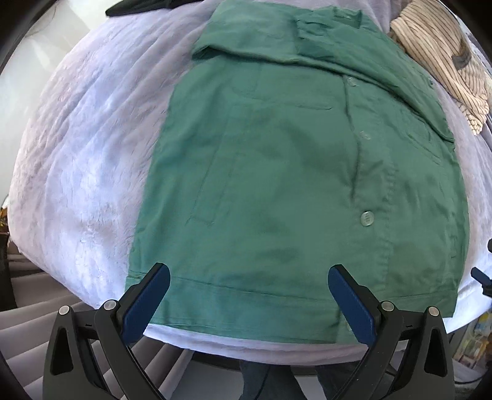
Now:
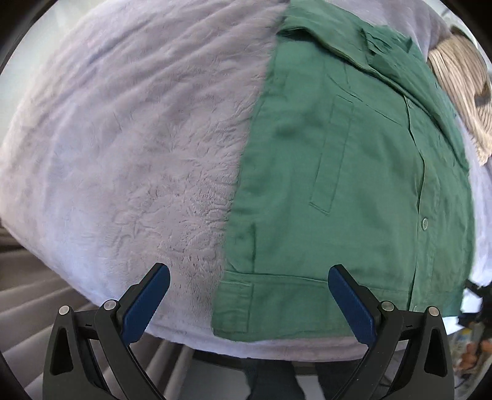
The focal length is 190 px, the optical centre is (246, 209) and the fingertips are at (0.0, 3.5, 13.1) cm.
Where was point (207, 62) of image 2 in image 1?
[130, 110]
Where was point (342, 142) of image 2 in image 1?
[234, 152]
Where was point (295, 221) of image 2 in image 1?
[176, 234]
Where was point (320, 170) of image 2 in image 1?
[204, 186]
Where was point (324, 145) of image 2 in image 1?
[213, 159]
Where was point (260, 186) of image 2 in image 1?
[147, 210]
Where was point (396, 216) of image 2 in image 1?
[305, 216]
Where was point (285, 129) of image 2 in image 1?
[166, 159]
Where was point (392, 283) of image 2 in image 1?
[298, 290]
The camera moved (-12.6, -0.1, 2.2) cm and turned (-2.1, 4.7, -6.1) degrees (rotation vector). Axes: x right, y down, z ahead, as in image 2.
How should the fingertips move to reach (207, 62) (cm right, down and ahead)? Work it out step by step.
Match in image 1: (130, 110)
Lens distortion: too large to triangulate
Depth ≈ 14.7 cm
Right of the camera ≈ -3.9 cm
Down from the camera ≈ -15.0 cm
Offset = (right, down, depth) - fingertips = (-3.9, -15.0, 14.7) - (0.0, 3.5, 13.1) = (-3.9, -18.5, 1.6) cm
Between the fingers? no
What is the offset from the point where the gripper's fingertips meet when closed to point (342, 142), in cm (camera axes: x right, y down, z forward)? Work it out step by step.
Match in image 1: (234, 152)
Lens distortion: too large to triangulate
Depth ≈ 15.9 cm
Right of the camera ≈ 9.4 cm
Down from the camera ≈ -6.5 cm
Offset = (right, down, depth) - fingertips = (9.4, -6.5, 15.9) - (0.0, 3.5, 13.1) = (9.4, -10.0, 2.8) cm
Between the fingers? no
